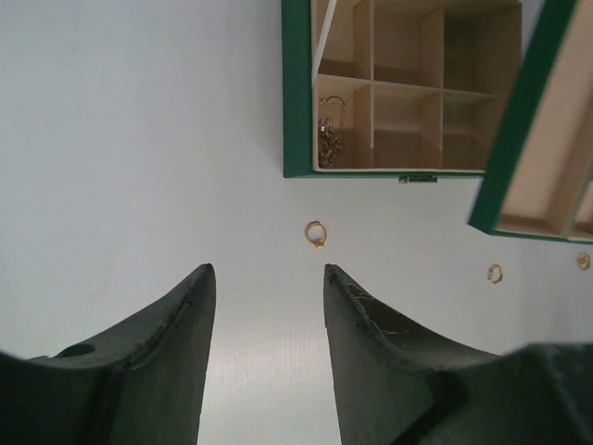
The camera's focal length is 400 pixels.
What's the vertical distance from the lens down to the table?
35.4 cm
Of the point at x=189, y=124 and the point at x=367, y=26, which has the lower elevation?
The point at x=189, y=124
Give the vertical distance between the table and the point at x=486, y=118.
2.5 cm
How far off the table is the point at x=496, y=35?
3.5 cm
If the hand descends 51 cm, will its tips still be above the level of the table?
No
